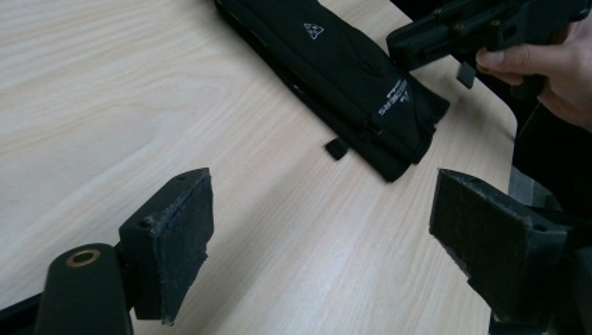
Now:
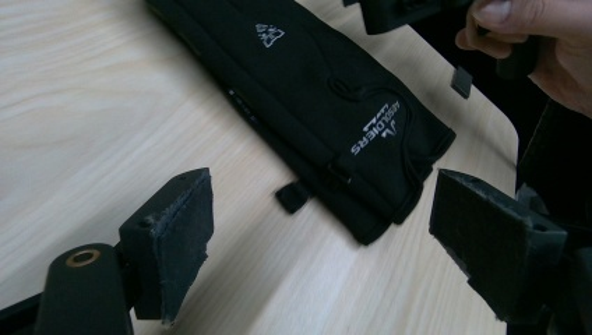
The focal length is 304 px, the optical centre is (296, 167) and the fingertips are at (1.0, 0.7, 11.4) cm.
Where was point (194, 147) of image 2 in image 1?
[262, 114]
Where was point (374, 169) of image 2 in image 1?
[396, 125]
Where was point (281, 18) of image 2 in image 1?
[320, 19]
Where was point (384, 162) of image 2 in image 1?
[403, 119]
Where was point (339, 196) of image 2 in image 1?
[371, 146]
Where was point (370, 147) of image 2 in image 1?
[392, 109]
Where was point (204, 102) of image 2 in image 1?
[266, 83]
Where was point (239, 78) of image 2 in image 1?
[295, 62]
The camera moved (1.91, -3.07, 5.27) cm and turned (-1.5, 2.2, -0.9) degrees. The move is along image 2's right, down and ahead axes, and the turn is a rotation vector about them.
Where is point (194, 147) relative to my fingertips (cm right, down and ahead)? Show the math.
Match in image 1: (262, 114)
Lens distortion: small
Corrected for the turn = (262, 114) rotated by (1.5, -2.2, 0.9) degrees = (251, 105)
Disparity in x = 251 − 194 = 57 px
Pixels from centre = 251 − 296 = -45 px
Depth = (focal length × move right − pixels from centre × move ahead) / disparity = (304 × 1.91 − (-45) × 5.27) / 57 = (580.64 − (-237.15)) / 57 = 817.79 / 57 = 14.3 cm
Right of the camera = (x − centre x) × depth / focal length = (194 − 296) × 14.3 / 304 = -4.8 cm
Down from the camera = (y − centre y) × depth / focal length = (147 − 167) × 14.3 / 304 = -0.9 cm
From the fingertips = (right, down, depth) − fingertips = (-4.8, -0.9, 14.3) − (1.0, 0.7, 11.4) = (-5.8, -1.6, 2.9) cm
Is that point where the fingertips would close? no
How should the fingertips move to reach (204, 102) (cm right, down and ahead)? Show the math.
Match in image 1: (266, 83)
Lens distortion: small
Corrected for the turn = (266, 83) rotated by (1.5, -2.2, 0.9) degrees = (255, 73)
Disparity in x = 255 − 204 = 51 px
Pixels from centre = 255 − 296 = -41 px
Depth = (focal length × move right − pixels from centre × move ahead) / disparity = (304 × 1.91 − (-41) × 5.27) / 51 = (580.64 − (-216.07)) / 51 = 796.71 / 51 = 15.6 cm
Right of the camera = (x − centre x) × depth / focal length = (204 − 296) × 15.6 / 304 = -4.7 cm
Down from the camera = (y − centre y) × depth / focal length = (102 − 167) × 15.6 / 304 = -3.3 cm
From the fingertips = (right, down, depth) − fingertips = (-4.7, -3.3, 15.6) − (1.0, 0.7, 11.4) = (-5.7, -4.0, 4.2) cm
Is that point where the fingertips would close? no
